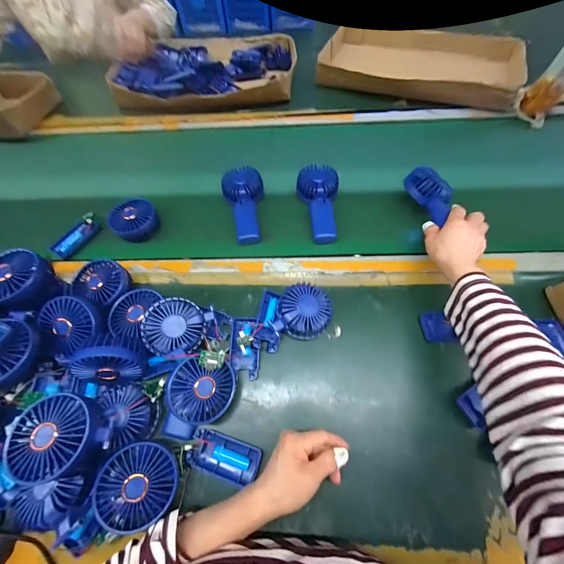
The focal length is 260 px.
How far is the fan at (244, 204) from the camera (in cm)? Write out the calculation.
Edges: (238, 167), (256, 243)
Actual size ≈ 15.4 cm
Size in the image = √((256 - 238)² + (243 - 167)²) = 78 px
Distance = focal length · actual size / size in the image = 260 · 15.4 / 78 = 51.3 cm
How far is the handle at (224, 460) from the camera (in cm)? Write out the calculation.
Edges: (192, 441), (259, 468)
Actual size ≈ 9.5 cm
Size in the image = √((259 - 192)² + (468 - 441)²) = 72 px
Distance = focal length · actual size / size in the image = 260 · 9.5 / 72 = 34.3 cm
